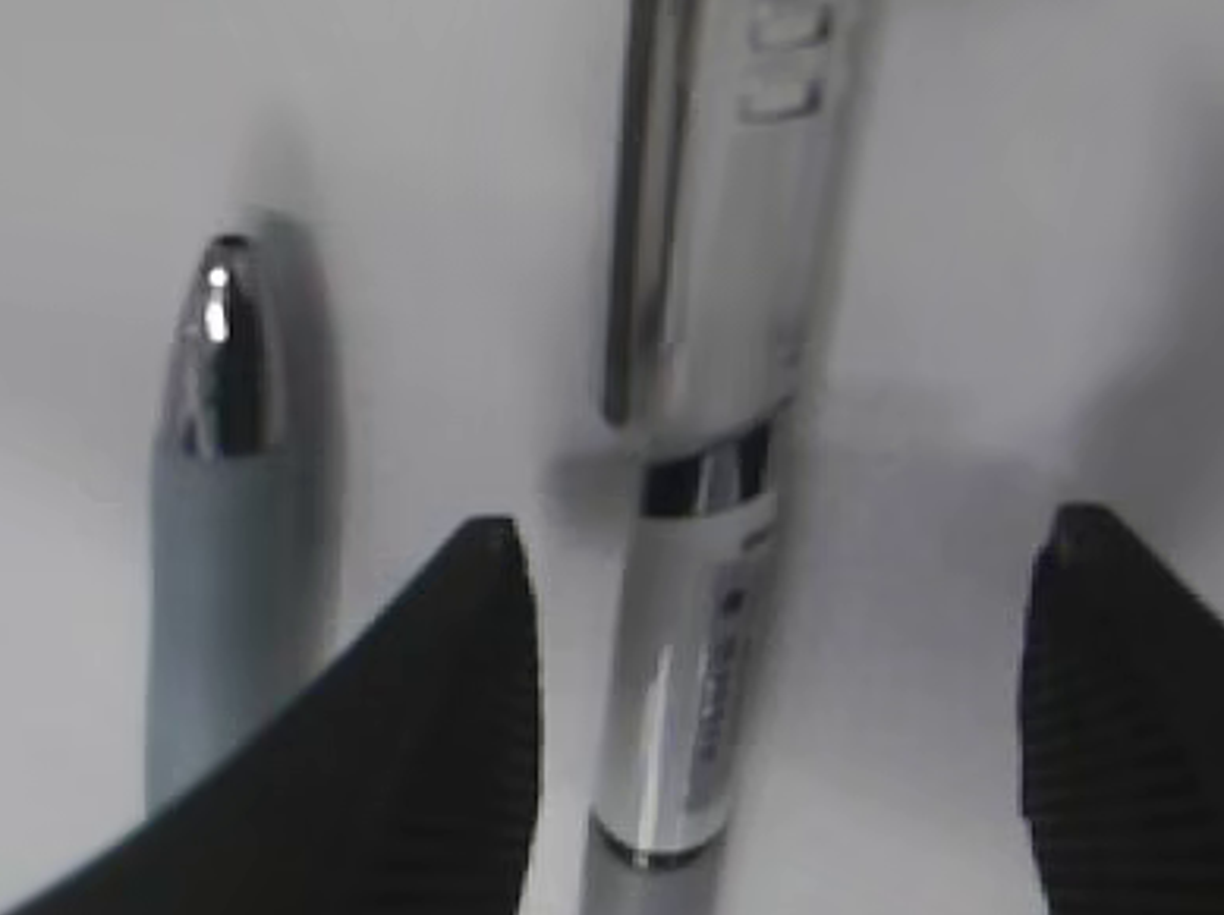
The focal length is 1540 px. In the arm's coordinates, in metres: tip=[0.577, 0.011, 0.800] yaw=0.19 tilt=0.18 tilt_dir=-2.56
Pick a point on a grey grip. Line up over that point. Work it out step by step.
Grey grip: pixel (234, 614)
Where the gripper would land: (769, 558)
Offset right in the picture: about -0.042 m
Offset up in the picture: about -0.005 m
Picture right, in the arm's axes = (cos(yaw), sin(yaw)) = (cos(0.19), sin(0.19)) = (0.982, 0.189)
Picture up, in the arm's axes = (-sin(yaw), cos(yaw)) = (-0.189, 0.982)
Move = offset right * picture right + offset up * picture up = -0.042 * (0.982, 0.189) + (-0.005) * (-0.189, 0.982) = (-0.040, -0.013) m
New position = tip + move = (0.577, 0.011) + (-0.040, -0.013) = (0.537, -0.002) m
Distance to move = sqrt((-0.040)^2 + (-0.013)^2) = 0.042 m
Lined up already (within 0.02 m)? 0.042 >= 0.02, so no
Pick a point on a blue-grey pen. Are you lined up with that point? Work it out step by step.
Blue-grey pen: pixel (228, 520)
Where the gripper would land: (769, 558)
Offset right in the picture: about -0.042 m
Offset up in the picture: about 0.003 m
Picture right, in the arm's axes = (cos(yaw), sin(yaw)) = (cos(0.19), sin(0.19)) = (0.982, 0.189)
Picture up, in the arm's axes = (-sin(yaw), cos(yaw)) = (-0.189, 0.982)
Move = offset right * picture right + offset up * picture up = -0.042 * (0.982, 0.189) + 0.003 * (-0.189, 0.982) = (-0.042, -0.005) m
New position = tip + move = (0.577, 0.011) + (-0.042, -0.005) = (0.535, 0.006) m
Distance to move = sqrt((-0.042)^2 + (-0.005)^2) = 0.042 m
Lined up (within 0.02 m)? 0.042 >= 0.02, so no
